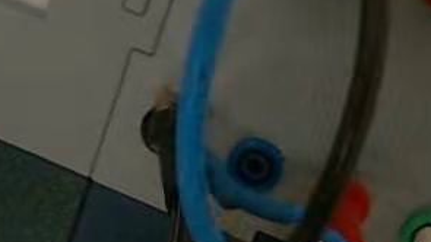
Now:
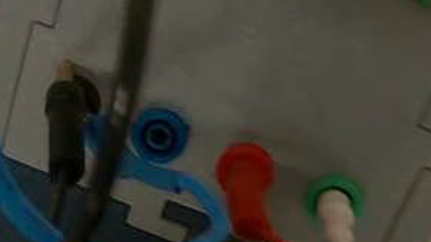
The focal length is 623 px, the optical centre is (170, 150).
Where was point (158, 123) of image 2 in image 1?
[255, 153]
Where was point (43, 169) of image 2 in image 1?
[132, 195]
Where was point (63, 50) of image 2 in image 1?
[162, 77]
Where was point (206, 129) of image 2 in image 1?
[302, 160]
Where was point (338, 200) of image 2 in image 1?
out of view
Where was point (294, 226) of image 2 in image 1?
out of view
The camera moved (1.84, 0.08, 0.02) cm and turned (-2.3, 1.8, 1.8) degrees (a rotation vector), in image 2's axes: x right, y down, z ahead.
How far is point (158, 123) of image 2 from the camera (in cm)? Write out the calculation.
Match in image 1: (255, 153)
Lens distortion: small
Corrected for the turn = (255, 153) rotated by (2.3, -1.8, -1.8) degrees = (235, 126)
Shift in x = 235 − 158 = 77 px
Pixels from centre = 235 − 170 = 65 px
Depth = (focal length × move right − pixels from centre × move ahead) ÷ shift = (623 × 1.84 − 65 × 0.02) ÷ 77 = (1146.32 − 1.3) ÷ 77 = 1145.02 ÷ 77 = 14.9 cm
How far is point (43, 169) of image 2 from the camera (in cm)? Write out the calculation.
Match in image 1: (132, 195)
Lens distortion: small
Corrected for the turn = (132, 195) rotated by (2.3, -1.8, -1.8) degrees = (113, 171)
Shift in x = 113 − 43 = 70 px
Pixels from centre = 113 − 170 = -57 px
Depth = (focal length × move right − pixels from centre × move ahead) ÷ shift = (623 × 1.84 − (-57) × 0.02) ÷ 70 = (1146.32 − (-1.14)) ÷ 70 = 1147.46 ÷ 70 = 16.4 cm
